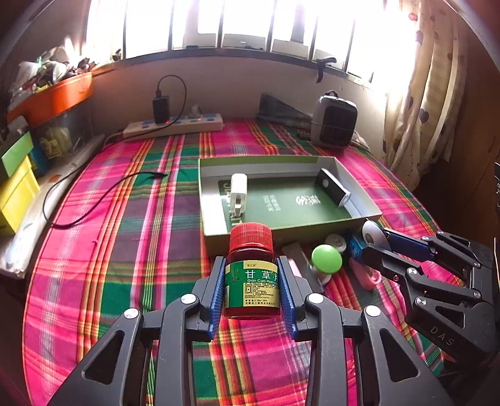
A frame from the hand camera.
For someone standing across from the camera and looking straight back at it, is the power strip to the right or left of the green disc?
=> Right
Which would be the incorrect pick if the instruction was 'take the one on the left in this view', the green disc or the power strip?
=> The green disc
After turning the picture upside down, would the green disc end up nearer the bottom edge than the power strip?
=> No
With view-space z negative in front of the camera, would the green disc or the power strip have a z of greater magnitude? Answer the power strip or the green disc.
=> The power strip
